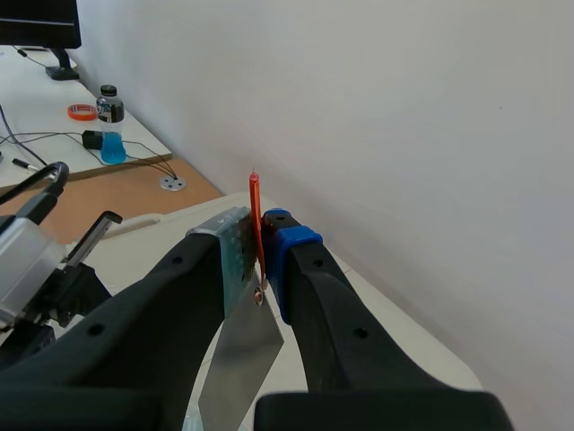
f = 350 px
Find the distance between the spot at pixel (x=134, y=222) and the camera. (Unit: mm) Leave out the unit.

586

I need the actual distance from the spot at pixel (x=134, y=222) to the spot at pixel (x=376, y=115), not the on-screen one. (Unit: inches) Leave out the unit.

18.3

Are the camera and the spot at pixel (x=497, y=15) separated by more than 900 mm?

No

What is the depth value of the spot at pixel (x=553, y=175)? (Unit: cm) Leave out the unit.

48.5

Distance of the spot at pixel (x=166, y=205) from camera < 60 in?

Yes

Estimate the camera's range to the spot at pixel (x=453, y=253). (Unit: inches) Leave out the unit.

24.5

